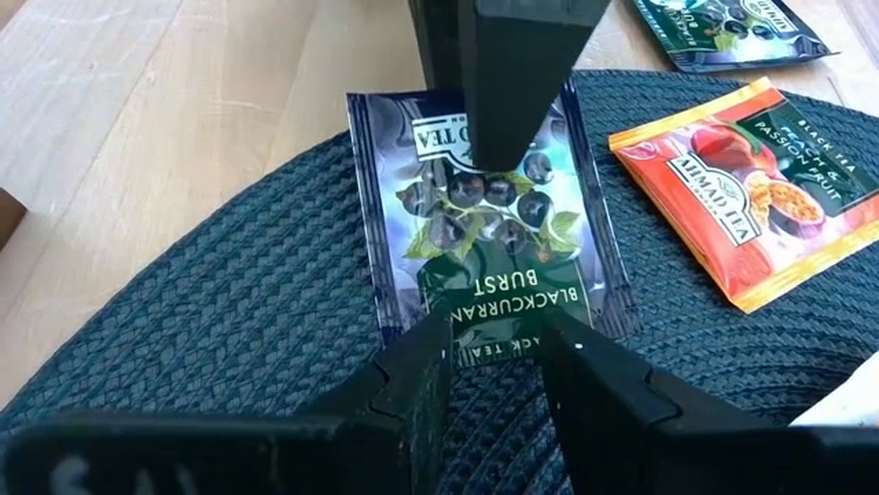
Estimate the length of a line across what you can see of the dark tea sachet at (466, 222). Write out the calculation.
True span ≈ 5.9 cm
Endpoints: (367, 237), (603, 203)
Span in the image = sqrt((603 - 367)^2 + (237 - 203)^2) = 238 px
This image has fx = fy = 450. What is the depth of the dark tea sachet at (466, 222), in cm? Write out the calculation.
Distance from the camera = focal length * true span / span in the image = 450 * 5.9 / 238 = 11.2 cm
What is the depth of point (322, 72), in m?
0.137
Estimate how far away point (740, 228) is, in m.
0.122
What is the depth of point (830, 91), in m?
0.161
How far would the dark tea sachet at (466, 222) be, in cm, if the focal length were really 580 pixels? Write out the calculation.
Distance from the camera = focal length * true span / span in the image = 580 * 5.9 / 238 = 14.4 cm
